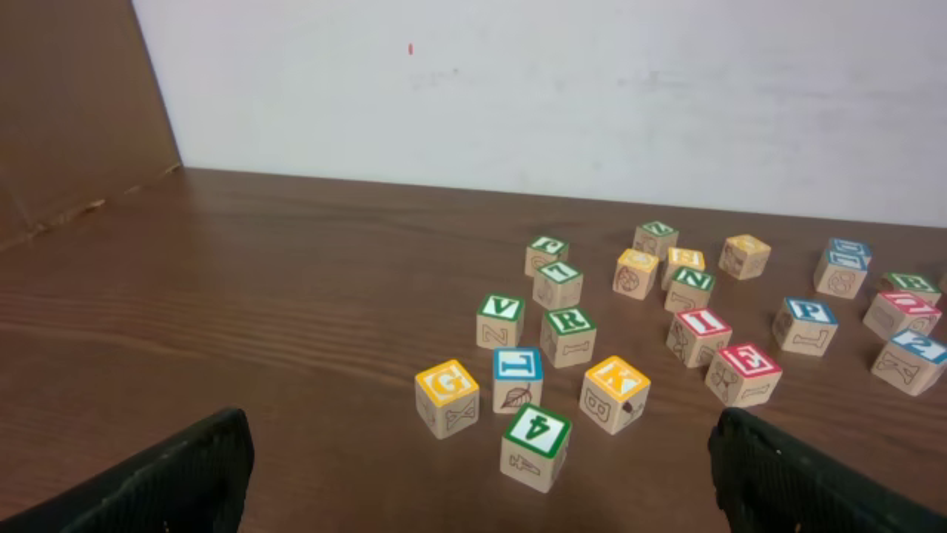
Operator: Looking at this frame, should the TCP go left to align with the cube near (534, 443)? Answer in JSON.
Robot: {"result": false}
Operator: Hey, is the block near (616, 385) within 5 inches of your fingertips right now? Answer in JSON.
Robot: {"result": false}
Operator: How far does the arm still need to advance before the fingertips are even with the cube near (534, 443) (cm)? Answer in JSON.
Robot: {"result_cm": 11.8}
